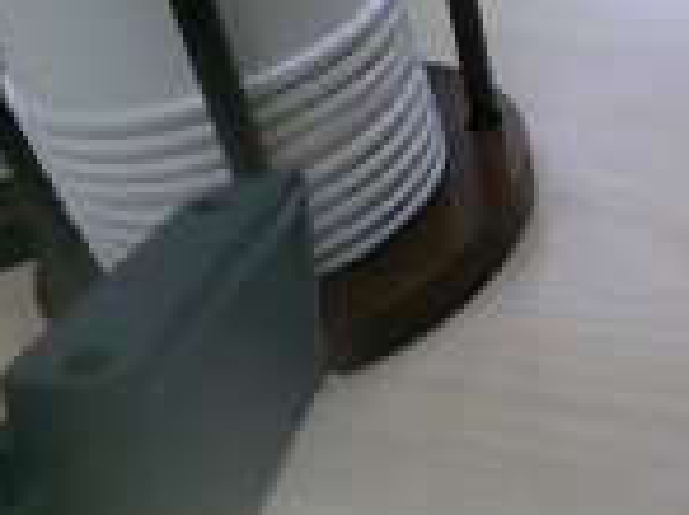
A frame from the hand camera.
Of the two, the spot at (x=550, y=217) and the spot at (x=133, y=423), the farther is the spot at (x=550, y=217).
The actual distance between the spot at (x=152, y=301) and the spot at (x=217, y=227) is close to 0.6in.
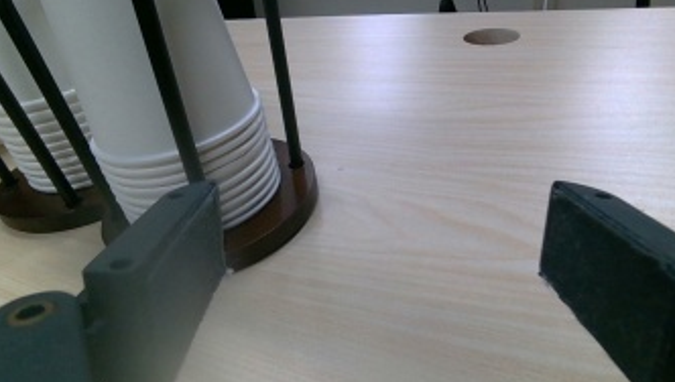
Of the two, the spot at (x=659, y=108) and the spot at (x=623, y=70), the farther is the spot at (x=623, y=70).
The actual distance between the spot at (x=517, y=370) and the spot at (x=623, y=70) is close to 10.2in.
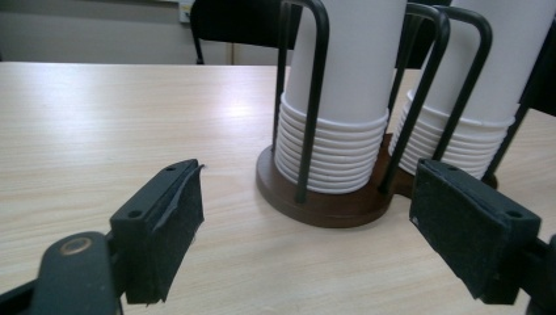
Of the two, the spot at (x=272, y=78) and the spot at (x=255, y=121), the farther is the spot at (x=272, y=78).
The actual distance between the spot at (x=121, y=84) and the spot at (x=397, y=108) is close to 15.0in.
